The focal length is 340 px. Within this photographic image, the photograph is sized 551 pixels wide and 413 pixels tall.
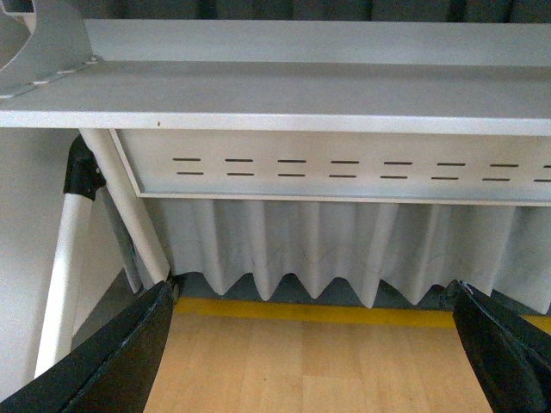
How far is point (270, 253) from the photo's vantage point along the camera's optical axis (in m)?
0.753

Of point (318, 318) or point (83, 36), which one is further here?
point (318, 318)

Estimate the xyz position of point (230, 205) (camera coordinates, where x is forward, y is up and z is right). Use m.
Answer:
(0.723, 0.013, -0.094)

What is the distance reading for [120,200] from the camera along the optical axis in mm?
600

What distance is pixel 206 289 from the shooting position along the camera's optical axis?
2.834 ft

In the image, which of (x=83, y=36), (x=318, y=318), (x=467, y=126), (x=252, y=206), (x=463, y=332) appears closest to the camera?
(x=463, y=332)

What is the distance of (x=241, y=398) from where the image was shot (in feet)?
2.106

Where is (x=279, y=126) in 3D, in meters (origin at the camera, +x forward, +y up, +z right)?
(0.385, 0.096, 0.005)

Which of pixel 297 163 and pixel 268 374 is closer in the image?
pixel 297 163

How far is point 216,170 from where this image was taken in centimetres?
58.2

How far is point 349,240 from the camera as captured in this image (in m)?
0.716

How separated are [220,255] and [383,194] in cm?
36.8

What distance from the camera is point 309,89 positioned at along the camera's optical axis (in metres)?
0.456

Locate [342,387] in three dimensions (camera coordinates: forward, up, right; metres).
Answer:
(0.661, -0.341, 0.129)

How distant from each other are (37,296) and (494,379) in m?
0.572

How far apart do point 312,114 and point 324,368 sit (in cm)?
53.2

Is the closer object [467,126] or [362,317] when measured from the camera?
[467,126]

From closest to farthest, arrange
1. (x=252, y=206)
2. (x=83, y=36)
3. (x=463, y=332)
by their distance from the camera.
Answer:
(x=463, y=332)
(x=83, y=36)
(x=252, y=206)

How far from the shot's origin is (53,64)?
0.442m

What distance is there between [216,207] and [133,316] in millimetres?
627

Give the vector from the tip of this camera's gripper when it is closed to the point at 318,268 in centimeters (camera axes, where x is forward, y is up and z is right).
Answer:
(63.8, -10.2, 8.3)

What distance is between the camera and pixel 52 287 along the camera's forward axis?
48.4 centimetres

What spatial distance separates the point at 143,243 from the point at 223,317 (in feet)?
0.869

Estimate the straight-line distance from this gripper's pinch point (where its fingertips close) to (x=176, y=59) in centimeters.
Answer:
45.9

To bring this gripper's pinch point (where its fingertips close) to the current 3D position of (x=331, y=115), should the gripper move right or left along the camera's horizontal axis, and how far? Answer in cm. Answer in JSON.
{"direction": "right", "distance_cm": 5.3}

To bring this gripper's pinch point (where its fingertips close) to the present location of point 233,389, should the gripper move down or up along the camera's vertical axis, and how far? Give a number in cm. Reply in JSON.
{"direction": "down", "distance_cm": 32.0}

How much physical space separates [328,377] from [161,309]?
2.222ft
